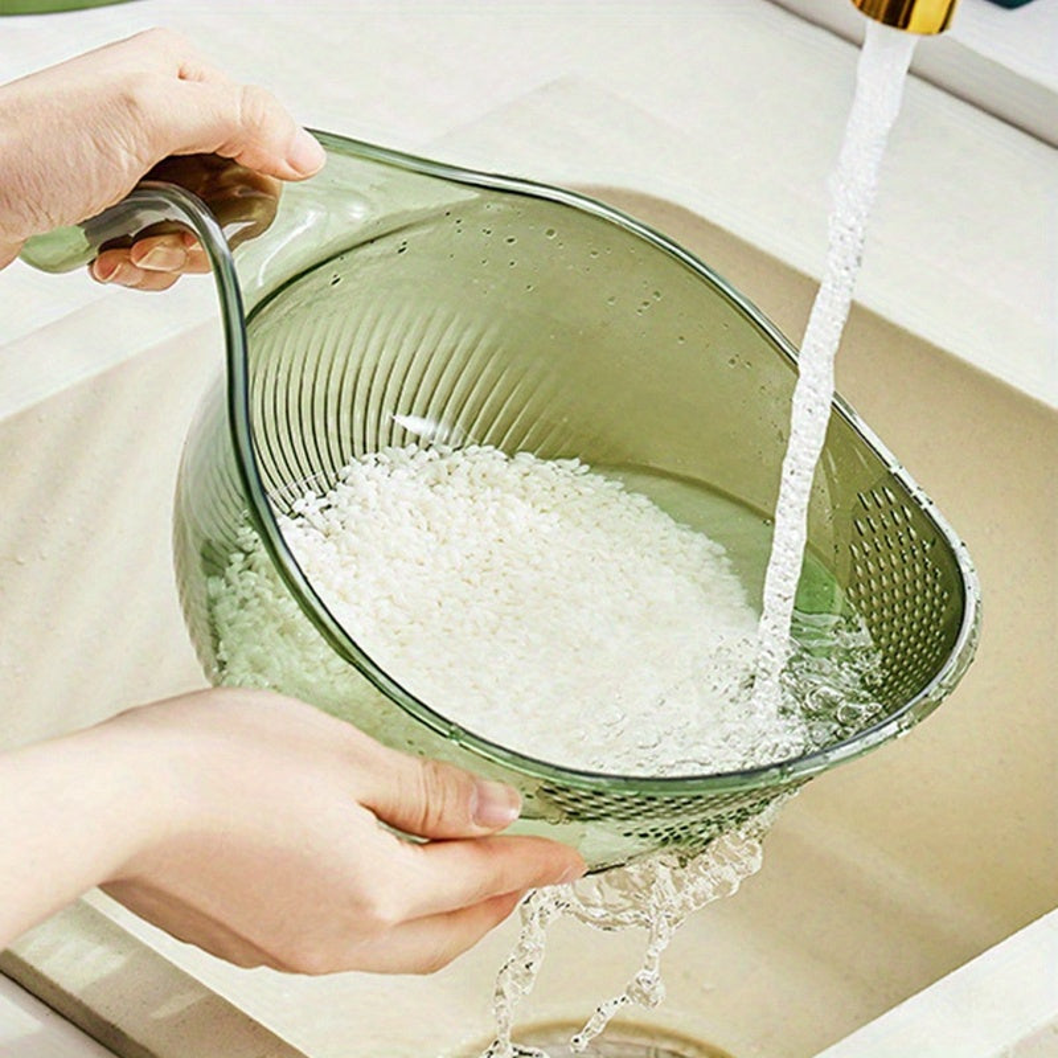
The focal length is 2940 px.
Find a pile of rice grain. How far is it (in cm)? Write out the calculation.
Location: (520, 609)
Opposite edges: (254, 545), (798, 724)
Size in the image = sqrt((798 - 254)^2 + (724 - 545)^2) = 573 px
Physical size: about 15.3 cm
Depth = focal length * physical size / size in the image = 2940 * 15.3 / 573 = 78.5 cm
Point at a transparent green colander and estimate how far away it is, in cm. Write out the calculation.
Location: (530, 378)
Opposite edges: (107, 220), (960, 676)
Size in the image = sqrt((960 - 107)^2 + (676 - 220)^2) = 967 px
Physical size: about 27.2 cm
Depth = focal length * physical size / size in the image = 2940 * 27.2 / 967 = 82.7 cm
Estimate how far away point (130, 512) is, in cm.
91.6
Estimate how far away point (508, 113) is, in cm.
107.8
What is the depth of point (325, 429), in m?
0.838
